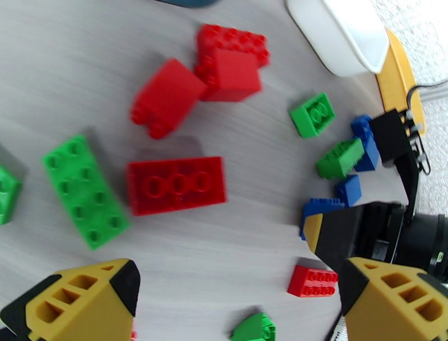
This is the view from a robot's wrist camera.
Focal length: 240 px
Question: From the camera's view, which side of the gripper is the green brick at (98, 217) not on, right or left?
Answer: right

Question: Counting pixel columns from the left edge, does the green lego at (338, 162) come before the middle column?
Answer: no

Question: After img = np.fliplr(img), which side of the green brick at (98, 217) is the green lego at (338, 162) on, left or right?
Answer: left

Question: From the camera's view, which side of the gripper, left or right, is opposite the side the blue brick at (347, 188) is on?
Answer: left

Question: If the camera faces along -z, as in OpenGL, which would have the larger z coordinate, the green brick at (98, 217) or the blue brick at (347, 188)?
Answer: the green brick

